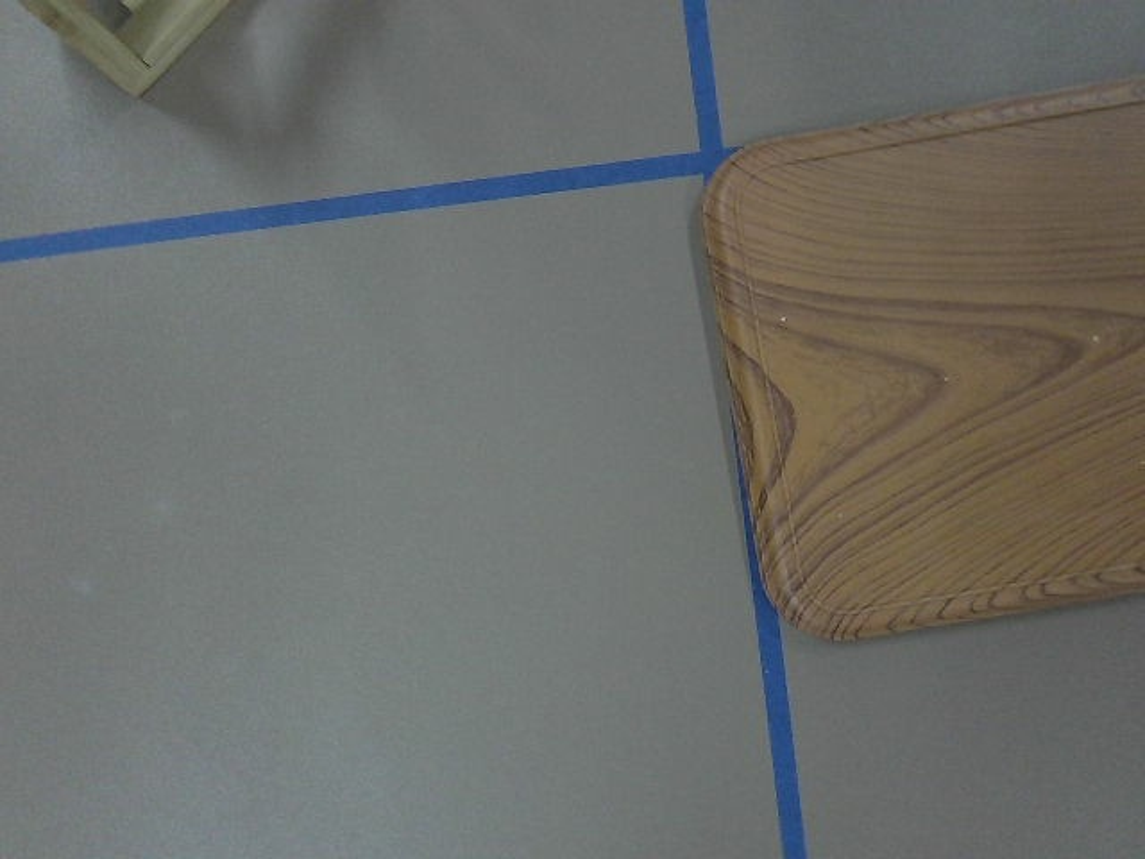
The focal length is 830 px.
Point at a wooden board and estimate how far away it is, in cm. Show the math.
Pixel: (950, 357)
Endpoints: (917, 119), (997, 616)
Size in pixels = √((997 − 917)² + (616 − 119)²) = 503 px
Real size ≈ 21.0 cm
Distance from the camera = focal length × real size ÷ size in pixels = 830 × 21.0 ÷ 503 = 34.7 cm
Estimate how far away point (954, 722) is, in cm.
35.5
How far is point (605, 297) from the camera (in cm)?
36.6
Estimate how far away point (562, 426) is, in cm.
36.5
